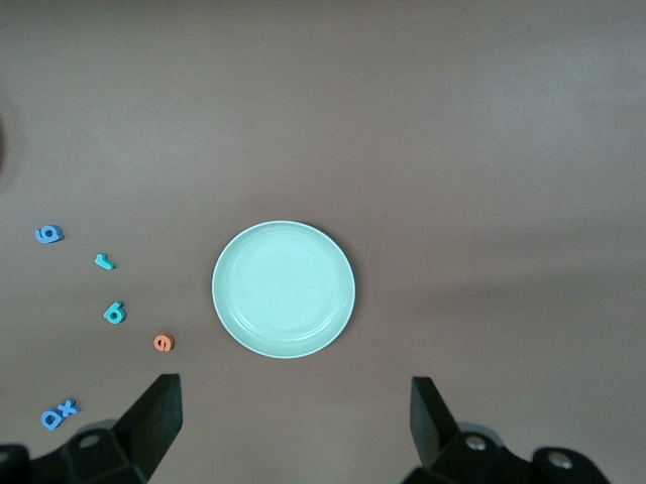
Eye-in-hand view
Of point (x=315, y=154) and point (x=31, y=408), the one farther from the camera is point (x=31, y=408).
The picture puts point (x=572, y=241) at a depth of 531 mm.
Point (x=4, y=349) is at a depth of 604 mm.
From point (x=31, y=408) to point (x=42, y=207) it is 329 mm.
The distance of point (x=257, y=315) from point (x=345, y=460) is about 273 mm.
